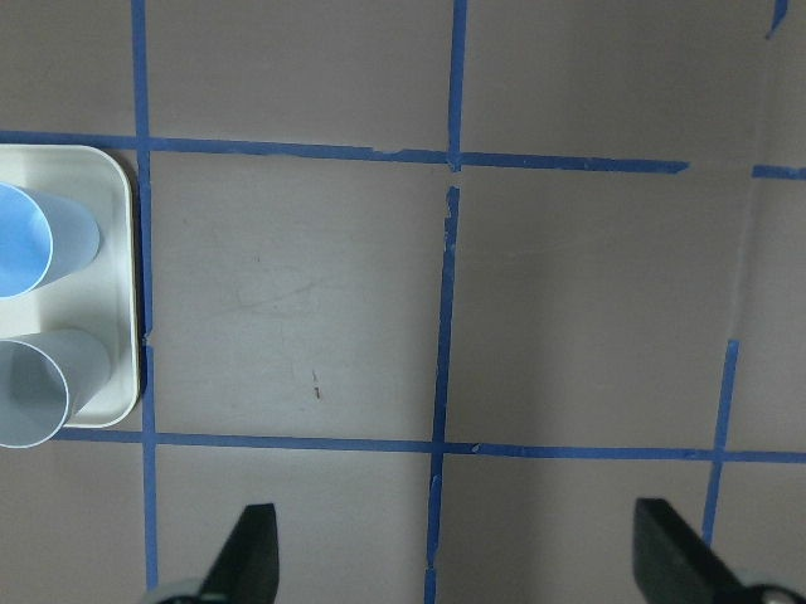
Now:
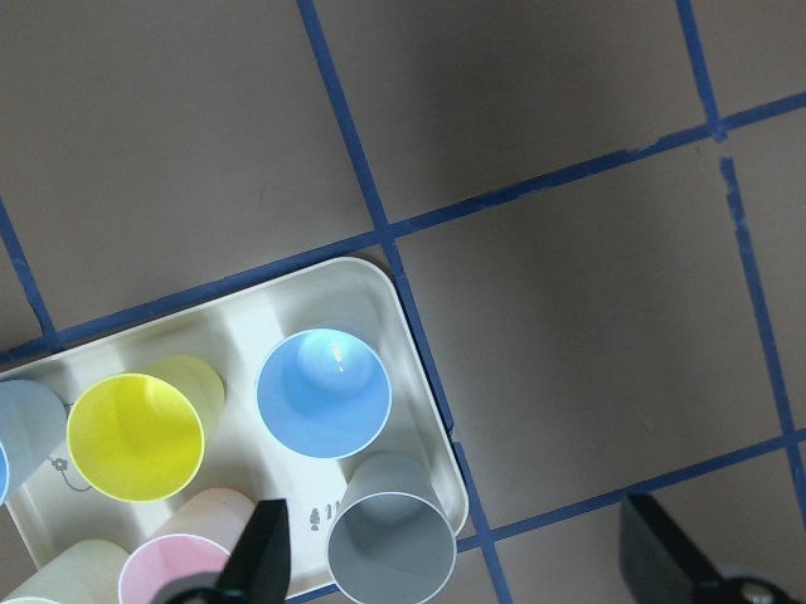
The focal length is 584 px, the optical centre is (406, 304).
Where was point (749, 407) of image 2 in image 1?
[413, 408]
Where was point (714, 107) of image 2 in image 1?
[458, 140]
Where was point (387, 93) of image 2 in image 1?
[181, 24]
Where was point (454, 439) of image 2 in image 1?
[147, 343]
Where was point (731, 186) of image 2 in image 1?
[451, 213]
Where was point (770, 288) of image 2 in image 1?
[460, 313]
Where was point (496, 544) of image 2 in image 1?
[157, 446]
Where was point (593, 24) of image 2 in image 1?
[375, 32]
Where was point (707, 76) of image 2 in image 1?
[459, 112]
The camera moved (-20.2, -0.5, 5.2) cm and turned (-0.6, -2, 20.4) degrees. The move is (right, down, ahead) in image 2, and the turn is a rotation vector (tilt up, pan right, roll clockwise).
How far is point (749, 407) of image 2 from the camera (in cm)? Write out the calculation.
In image 1: (413, 408)
Lens distortion: small
Corrected for the turn = (413, 408) rotated by (0.6, 2, -20.4) degrees = (468, 389)
Shift in x = 468 - 749 = -281 px
Pixels from centre = 468 - 406 = 62 px
Depth = (focal length · move right - pixels from centre · move ahead) / shift = (584 · (-20.2) - 62 · 5.2) / (-281) = (-11796.8 - 322.4) / (-281) = -12119.2 / (-281) = 43.1 cm
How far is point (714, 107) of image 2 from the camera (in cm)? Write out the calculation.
In image 1: (458, 140)
Lens distortion: small
Corrected for the turn = (458, 140) rotated by (0.6, 2, -20.4) degrees = (416, 122)
Shift in x = 416 - 714 = -298 px
Pixels from centre = 416 - 406 = 10 px
Depth = (focal length · move right - pixels from centre · move ahead) / shift = (584 · (-20.2) - 10 · 5.2) / (-298) = (-11796.8 - 52) / (-298) = -11848.8 / (-298) = 39.8 cm
